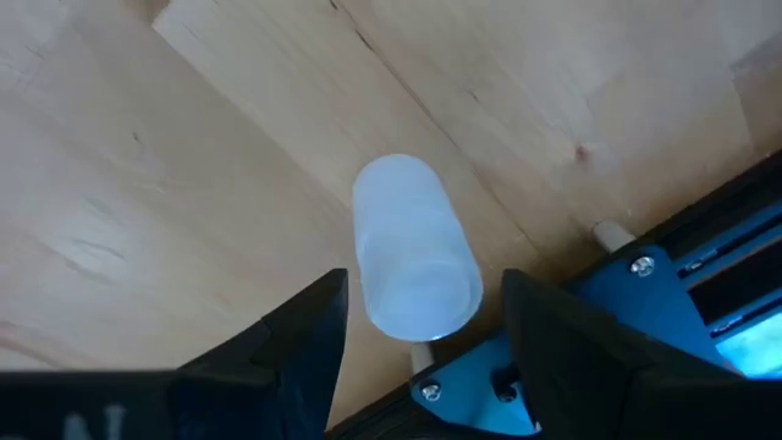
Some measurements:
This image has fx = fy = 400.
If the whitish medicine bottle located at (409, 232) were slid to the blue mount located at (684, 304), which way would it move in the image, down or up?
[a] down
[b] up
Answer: [a] down
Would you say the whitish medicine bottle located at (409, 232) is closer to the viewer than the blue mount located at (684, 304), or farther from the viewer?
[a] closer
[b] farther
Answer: [a] closer
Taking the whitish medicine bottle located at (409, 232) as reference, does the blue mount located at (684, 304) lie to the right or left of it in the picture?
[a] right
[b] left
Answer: [a] right
